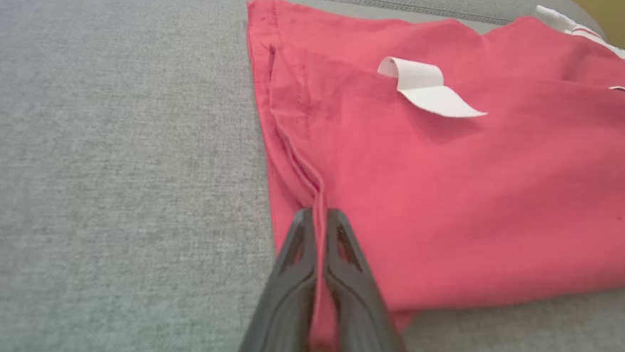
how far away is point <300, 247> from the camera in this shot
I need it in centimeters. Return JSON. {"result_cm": 9.0}
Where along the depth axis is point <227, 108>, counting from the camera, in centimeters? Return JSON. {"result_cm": 15.0}
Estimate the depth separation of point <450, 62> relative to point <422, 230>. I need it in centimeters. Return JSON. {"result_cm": 9.9}
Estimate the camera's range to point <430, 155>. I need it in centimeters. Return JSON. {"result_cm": 14.0}
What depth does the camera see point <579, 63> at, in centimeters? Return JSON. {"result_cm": 22.1}
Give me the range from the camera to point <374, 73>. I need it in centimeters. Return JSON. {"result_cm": 16.8}
